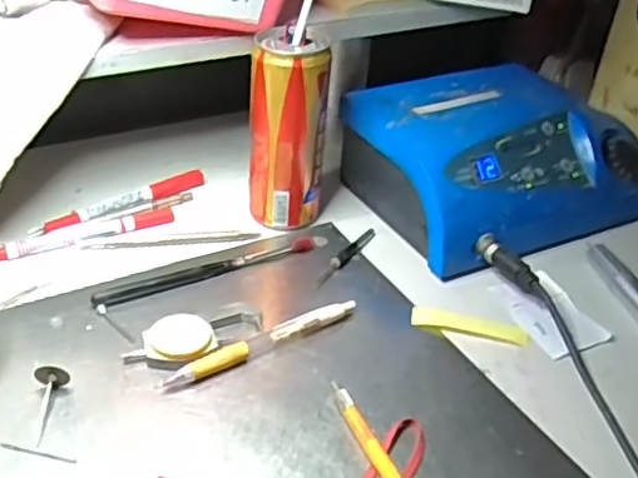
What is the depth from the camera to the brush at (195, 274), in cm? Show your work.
Edge pixels: (92, 305), (319, 237)
Actual size across the line of sight ≈ 16.8 cm
Apparent size = sqrt((319 - 92)^2 + (305 - 237)^2) = 237 px
Focal length ≈ 710 px
Depth = focal length * actual size / apparent size = 710 * 16.8 / 237 = 50.3 cm
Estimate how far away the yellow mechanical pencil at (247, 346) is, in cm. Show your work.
Edge pixels: (158, 386), (355, 304)
Actual size across the line of sight ≈ 13.0 cm
Apparent size = sqrt((355 - 158)^2 + (386 - 304)^2) = 213 px
Depth = focal length * actual size / apparent size = 710 * 13.0 / 213 = 43.3 cm
